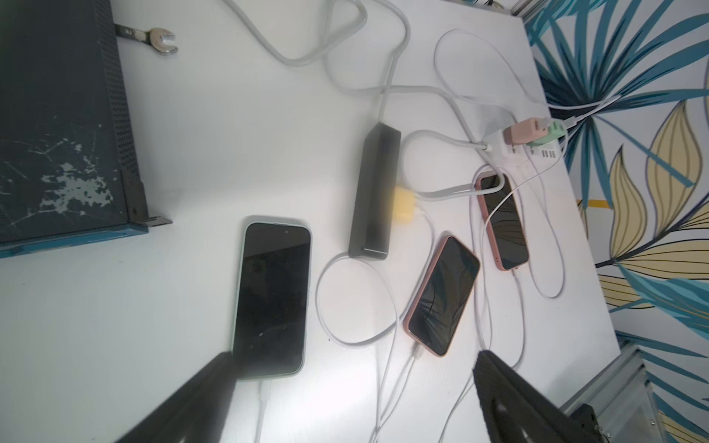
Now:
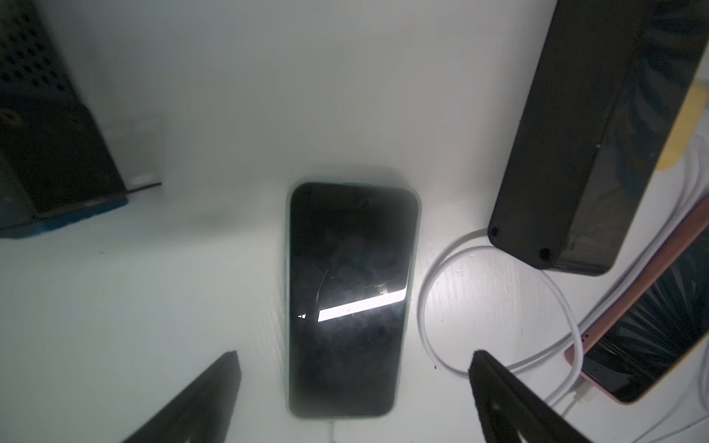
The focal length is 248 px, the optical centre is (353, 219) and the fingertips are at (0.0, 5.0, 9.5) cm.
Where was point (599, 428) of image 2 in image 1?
[433, 379]
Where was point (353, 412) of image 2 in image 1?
[274, 372]
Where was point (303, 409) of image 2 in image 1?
[243, 373]
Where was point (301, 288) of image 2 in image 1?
[247, 283]
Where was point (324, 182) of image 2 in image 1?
[262, 222]
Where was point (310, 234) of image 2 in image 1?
[254, 251]
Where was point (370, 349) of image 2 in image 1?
[285, 325]
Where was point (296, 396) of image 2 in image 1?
[238, 363]
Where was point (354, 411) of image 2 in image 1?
[275, 371]
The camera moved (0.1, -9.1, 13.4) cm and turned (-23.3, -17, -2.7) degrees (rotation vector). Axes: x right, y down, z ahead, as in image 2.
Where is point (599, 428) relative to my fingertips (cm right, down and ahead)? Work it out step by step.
Match in image 1: (433, 379)
Lens distortion: small
Without the rotation = (433, 379) rotated by (23.3, 17, 2.7) degrees = (498, 277)
Parallax in y = 277 - 428 = -151 px
Pixels from centre = 277 - 219 = 58 px
Depth = (focal length * move down - pixels from centre * move ahead) / parallax = (248 * (-9.1) - 58 * 13.4) / (-151) = (-2256.8 - 777.2) / (-151) = -3034 / (-151) = 20.1 cm
Right of the camera ≈ 20.0 cm
Down from the camera ≈ 15.9 cm
Offset = (right, down, depth) - fingertips = (20.0, 15.9, 20.1) - (0.0, 5.0, 9.5) = (20.0, 10.9, 10.6) cm
Between the fingers? no
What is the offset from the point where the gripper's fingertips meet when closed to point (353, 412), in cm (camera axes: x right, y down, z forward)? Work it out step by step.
Match in image 1: (274, 372)
Lens distortion: small
Without the rotation = (274, 372) rotated by (23.3, 17, 2.7) degrees = (353, 250)
Parallax in y = 250 - 412 = -162 px
Pixels from centre = 250 - 219 = 31 px
Depth = (focal length * move down - pixels from centre * move ahead) / parallax = (248 * (-9.1) - 31 * 13.4) / (-162) = (-2256.8 - 415.4) / (-162) = -2672.2 / (-162) = 16.5 cm
Right of the camera ≈ 0.0 cm
Down from the camera ≈ 12.0 cm
Offset = (right, down, depth) - fingertips = (0.0, 12.0, 16.5) - (0.0, 5.0, 9.5) = (0.0, 7.0, 7.0) cm
Between the fingers? no
